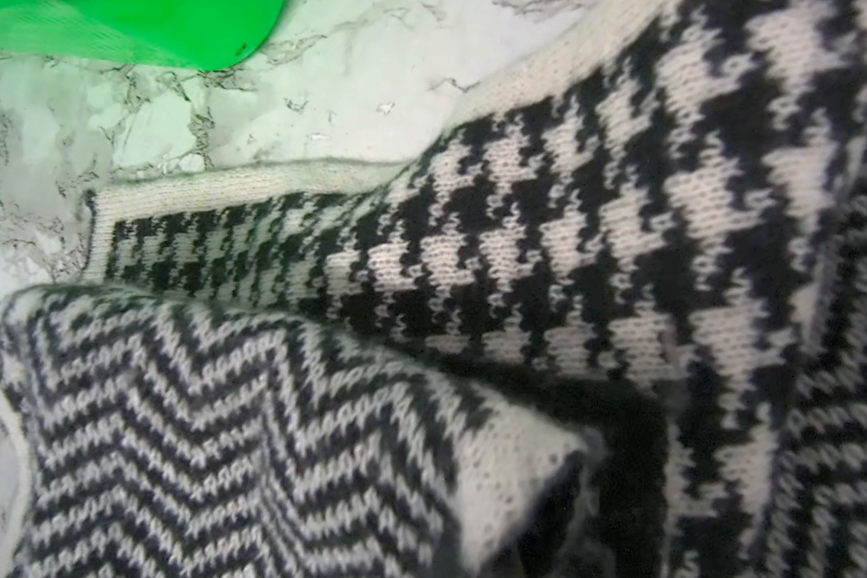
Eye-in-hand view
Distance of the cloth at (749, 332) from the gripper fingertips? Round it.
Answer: The cloth at (749, 332) is 7 centimeters away.
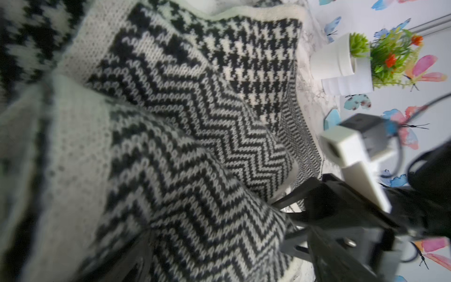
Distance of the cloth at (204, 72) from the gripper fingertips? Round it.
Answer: The cloth at (204, 72) is 12 centimeters away.
